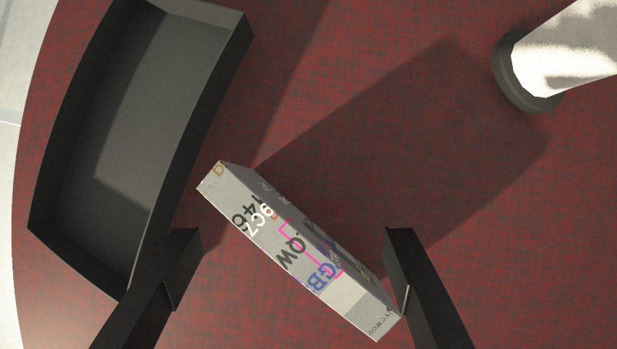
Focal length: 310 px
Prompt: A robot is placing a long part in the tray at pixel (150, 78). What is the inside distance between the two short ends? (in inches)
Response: About 10.4 inches.

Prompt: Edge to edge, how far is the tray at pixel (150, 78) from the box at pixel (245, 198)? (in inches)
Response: About 1.8 inches.

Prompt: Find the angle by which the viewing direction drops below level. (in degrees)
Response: About 87°.

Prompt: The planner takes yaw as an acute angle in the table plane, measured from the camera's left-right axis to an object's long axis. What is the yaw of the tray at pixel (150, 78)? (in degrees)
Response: About 67°.

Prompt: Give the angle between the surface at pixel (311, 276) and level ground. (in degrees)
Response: About 0°.

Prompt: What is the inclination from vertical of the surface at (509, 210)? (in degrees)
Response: About 90°.

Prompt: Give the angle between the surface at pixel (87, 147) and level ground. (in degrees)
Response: About 0°.

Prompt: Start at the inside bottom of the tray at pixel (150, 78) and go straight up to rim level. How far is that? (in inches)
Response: About 1.7 inches.

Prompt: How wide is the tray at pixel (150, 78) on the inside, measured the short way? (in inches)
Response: About 5.7 inches.

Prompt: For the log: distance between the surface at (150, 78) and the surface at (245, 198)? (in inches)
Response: About 7.4 inches.

